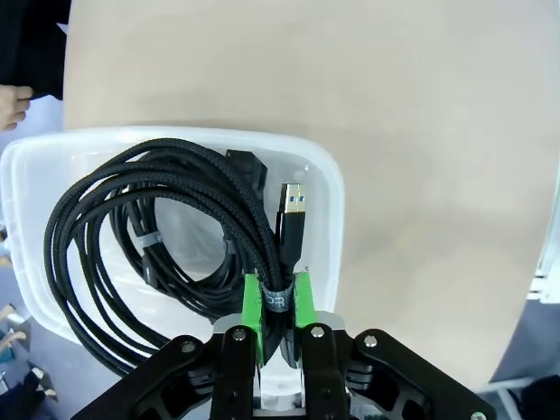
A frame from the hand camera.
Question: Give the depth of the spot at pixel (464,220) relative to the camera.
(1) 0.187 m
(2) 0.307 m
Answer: (2)

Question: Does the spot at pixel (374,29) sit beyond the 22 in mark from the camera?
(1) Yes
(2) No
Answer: (2)

